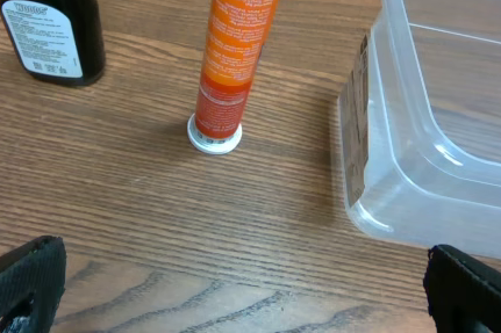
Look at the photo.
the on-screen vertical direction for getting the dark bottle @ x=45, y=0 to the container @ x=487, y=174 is down
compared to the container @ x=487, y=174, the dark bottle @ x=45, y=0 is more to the left in this shot.
